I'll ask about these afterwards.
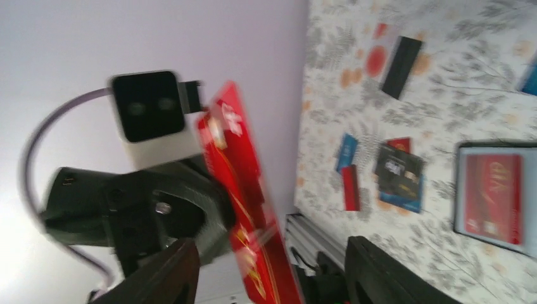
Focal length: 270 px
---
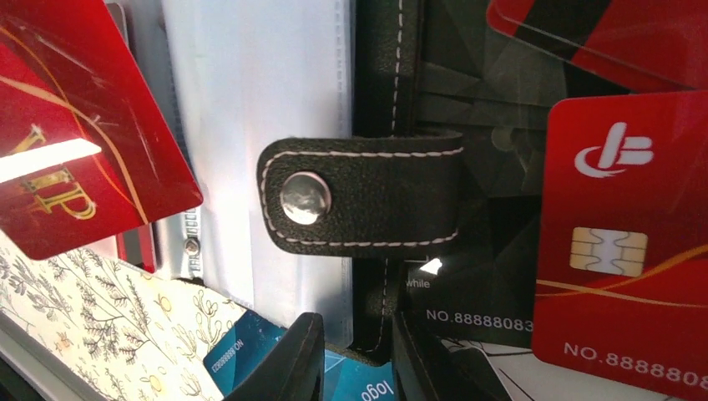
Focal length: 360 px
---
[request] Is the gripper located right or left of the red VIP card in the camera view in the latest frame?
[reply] left
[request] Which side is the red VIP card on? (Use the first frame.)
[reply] right
